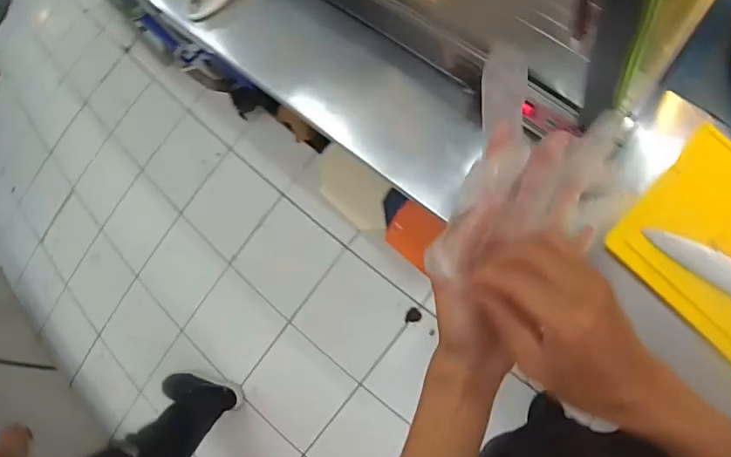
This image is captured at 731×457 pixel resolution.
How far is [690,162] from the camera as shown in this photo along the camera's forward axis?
63.8 cm

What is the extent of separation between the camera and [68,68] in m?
2.24

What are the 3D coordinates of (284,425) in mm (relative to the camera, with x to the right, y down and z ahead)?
(-261, 600, 1551)

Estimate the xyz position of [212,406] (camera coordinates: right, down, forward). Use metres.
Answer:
(-0.484, 0.546, 1.544)

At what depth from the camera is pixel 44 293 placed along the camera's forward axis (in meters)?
2.02

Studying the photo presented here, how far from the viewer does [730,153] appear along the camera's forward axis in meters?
0.62

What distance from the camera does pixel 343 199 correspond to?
162.0 centimetres

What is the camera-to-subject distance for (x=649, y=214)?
64.0cm

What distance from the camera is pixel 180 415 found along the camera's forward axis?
1482 mm

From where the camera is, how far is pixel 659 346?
0.58 meters

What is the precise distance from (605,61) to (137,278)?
1.84 m

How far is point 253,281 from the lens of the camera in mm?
1761

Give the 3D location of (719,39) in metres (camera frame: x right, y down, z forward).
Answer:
(0.561, -0.303, 0.683)
